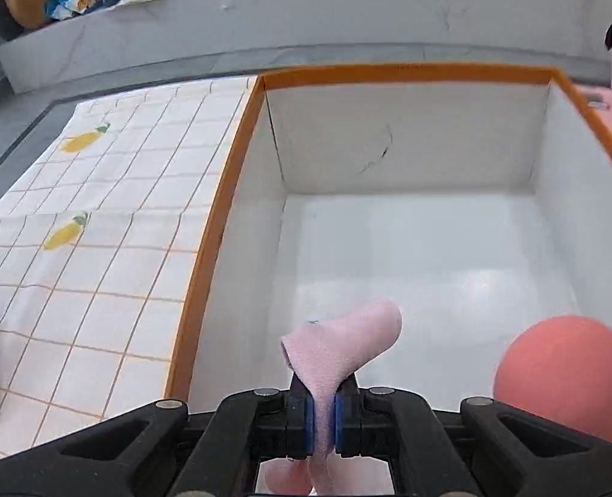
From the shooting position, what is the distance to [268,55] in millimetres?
1579

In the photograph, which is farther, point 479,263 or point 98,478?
point 479,263

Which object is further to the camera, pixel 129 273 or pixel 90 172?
pixel 90 172

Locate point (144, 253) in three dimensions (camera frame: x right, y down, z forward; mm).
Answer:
(-130, 3, 347)

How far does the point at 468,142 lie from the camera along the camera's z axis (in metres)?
0.32

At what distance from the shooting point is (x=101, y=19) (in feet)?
5.20

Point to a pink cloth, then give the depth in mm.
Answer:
(350,345), 130 mm

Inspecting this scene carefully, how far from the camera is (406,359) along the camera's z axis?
255 mm

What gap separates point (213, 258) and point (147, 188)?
0.811 feet

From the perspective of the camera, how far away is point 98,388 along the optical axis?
268 mm

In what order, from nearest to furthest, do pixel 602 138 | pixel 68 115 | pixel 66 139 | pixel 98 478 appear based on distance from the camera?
1. pixel 98 478
2. pixel 602 138
3. pixel 66 139
4. pixel 68 115

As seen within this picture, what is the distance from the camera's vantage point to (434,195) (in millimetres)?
344

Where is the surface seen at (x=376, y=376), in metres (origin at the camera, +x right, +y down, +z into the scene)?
(0.040, 0.073, 0.250)

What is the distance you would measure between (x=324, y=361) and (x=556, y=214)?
24.7 cm

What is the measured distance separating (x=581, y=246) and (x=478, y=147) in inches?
4.35

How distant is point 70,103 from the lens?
64.78 inches

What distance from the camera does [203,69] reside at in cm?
158.2

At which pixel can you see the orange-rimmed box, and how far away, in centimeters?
(230, 201), 22.0 centimeters

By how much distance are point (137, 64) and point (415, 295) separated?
1.85 meters
